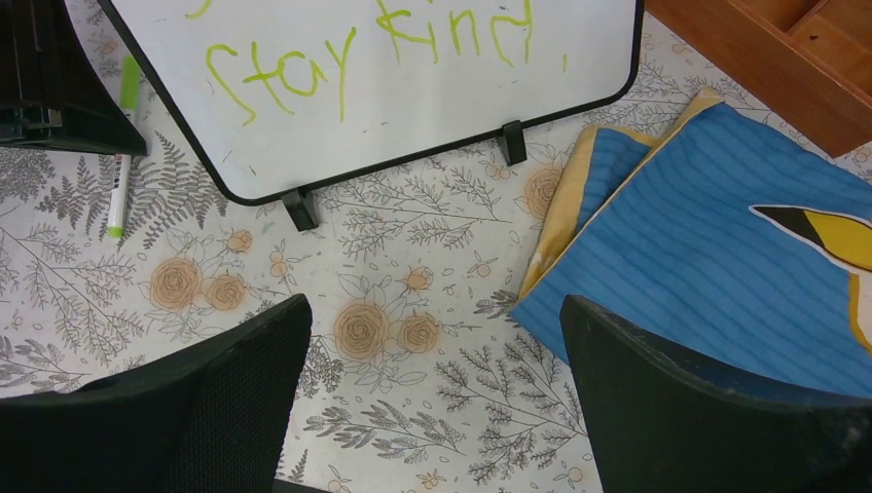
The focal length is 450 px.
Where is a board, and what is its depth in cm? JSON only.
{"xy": [322, 89], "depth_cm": 27.1}
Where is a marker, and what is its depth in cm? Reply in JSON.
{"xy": [122, 168], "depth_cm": 34.6}
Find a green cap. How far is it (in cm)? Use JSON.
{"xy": [129, 92], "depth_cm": 36.8}
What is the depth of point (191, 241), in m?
0.34
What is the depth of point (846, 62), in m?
0.34
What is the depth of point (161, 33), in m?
0.23
